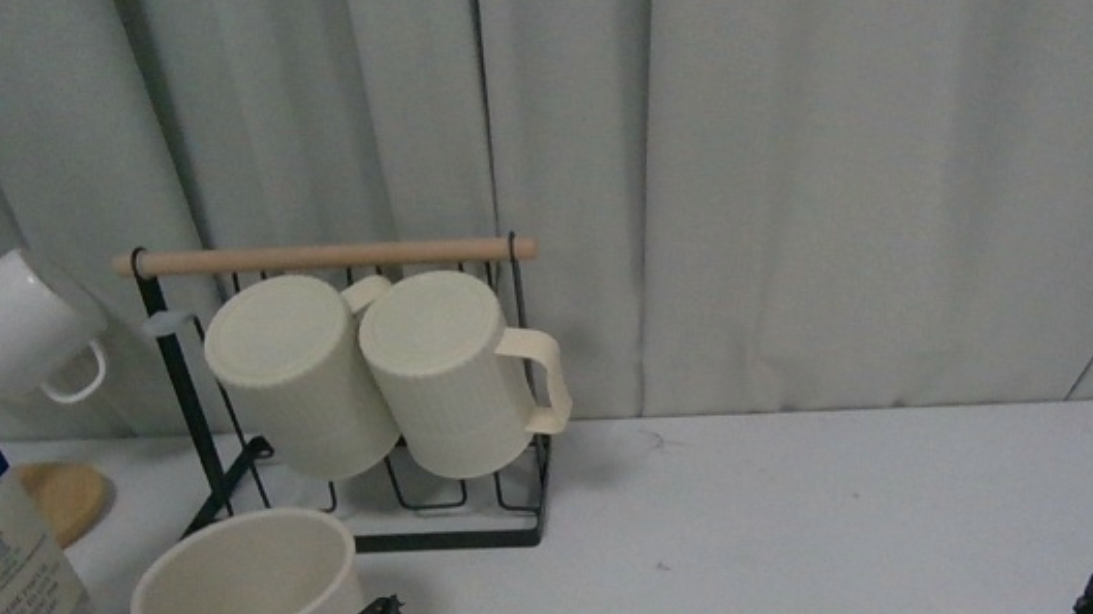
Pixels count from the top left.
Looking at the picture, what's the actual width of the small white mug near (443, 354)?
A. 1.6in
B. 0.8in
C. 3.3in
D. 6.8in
C

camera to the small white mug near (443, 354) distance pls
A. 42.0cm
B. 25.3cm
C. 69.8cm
A

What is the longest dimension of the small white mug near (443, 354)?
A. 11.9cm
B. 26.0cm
A

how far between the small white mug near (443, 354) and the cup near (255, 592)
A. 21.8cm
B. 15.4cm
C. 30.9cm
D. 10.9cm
B

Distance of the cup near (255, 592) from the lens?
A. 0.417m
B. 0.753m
A

